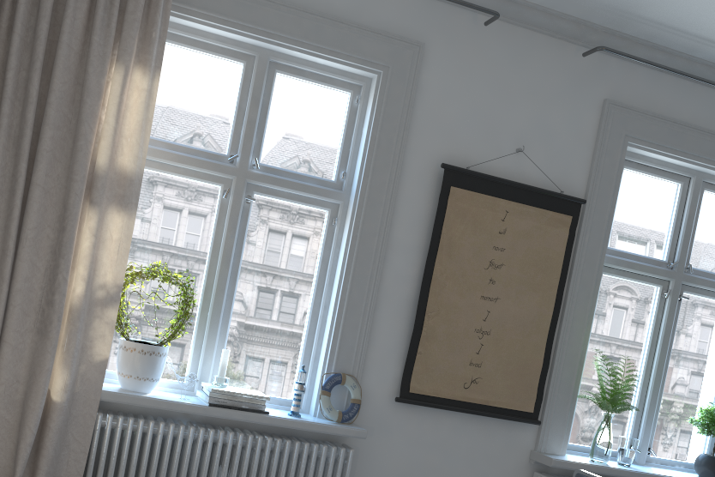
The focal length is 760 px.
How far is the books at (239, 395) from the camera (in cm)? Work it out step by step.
Opposite edges: (202, 389), (268, 398)
Physical span ≈ 29.6 cm
Apparent span = √((268 − 202)² + (398 − 389)²) = 67 px
Distance from the camera = focal length × physical span ÷ apparent span = 760 × 29.6 ÷ 67 = 335.8 cm
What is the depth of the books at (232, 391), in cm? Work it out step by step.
Opposite edges: (201, 387), (269, 397)
Physical span ≈ 30.3 cm
Apparent span = √((269 − 201)² + (397 − 387)²) = 69 px
Distance from the camera = focal length × physical span ÷ apparent span = 760 × 30.3 ÷ 69 = 333.7 cm
